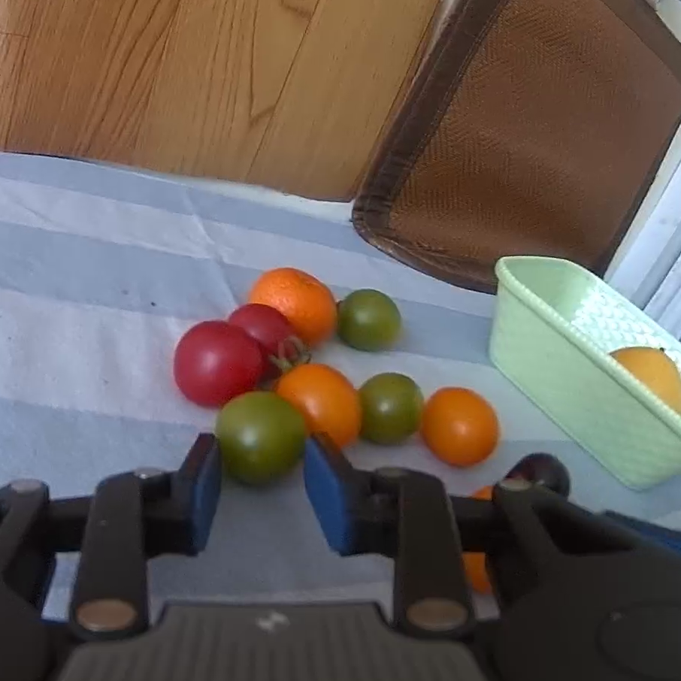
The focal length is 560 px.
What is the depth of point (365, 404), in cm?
20.4
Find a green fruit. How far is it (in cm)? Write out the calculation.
Location: (258, 429)
Opposite edges: (251, 392), (274, 480)
Apparent size = sqrt((274 - 251)^2 + (480 - 392)^2) = 91 px
Real size: about 2.6 cm
Depth = focal length * real size / apparent size = 560 * 2.6 / 91 = 16.0 cm
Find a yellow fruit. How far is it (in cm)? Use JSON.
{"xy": [647, 364], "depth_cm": 24.6}
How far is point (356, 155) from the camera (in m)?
0.43
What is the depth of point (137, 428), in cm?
17.3
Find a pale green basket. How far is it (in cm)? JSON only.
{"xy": [559, 324], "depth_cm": 25.8}
